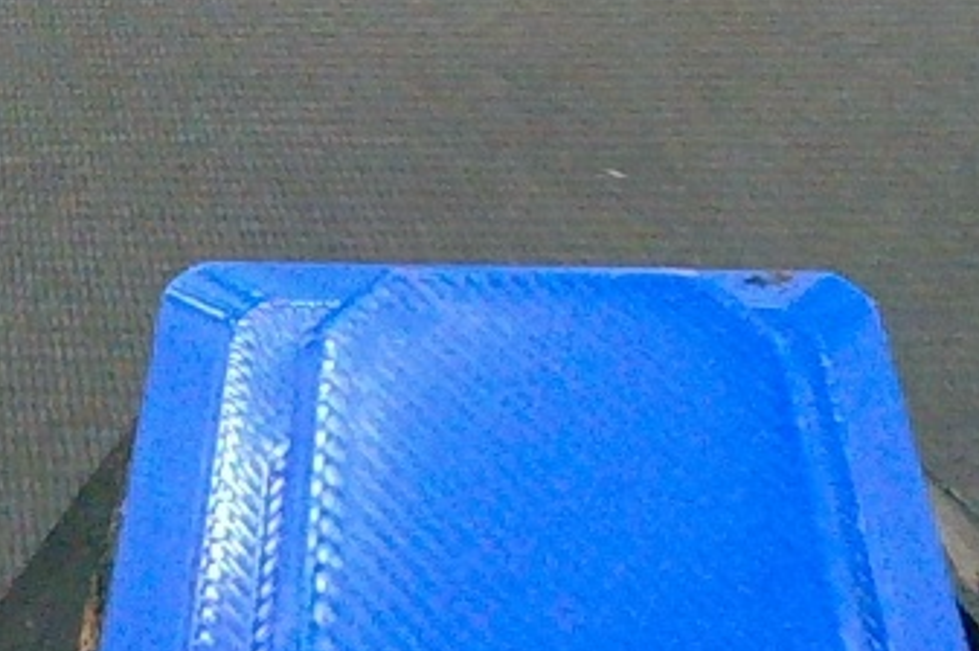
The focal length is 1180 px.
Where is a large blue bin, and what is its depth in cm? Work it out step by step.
Location: (492, 542)
Edge pixels: (120, 544), (936, 544)
Span in the image = 936 - 120 = 816 px
Actual span ≈ 4.5 cm
Distance = focal length · actual span / span in the image = 1180 · 4.5 / 816 = 6.5 cm
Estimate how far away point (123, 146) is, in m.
0.194
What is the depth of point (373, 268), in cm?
7.5
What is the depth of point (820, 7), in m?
0.209
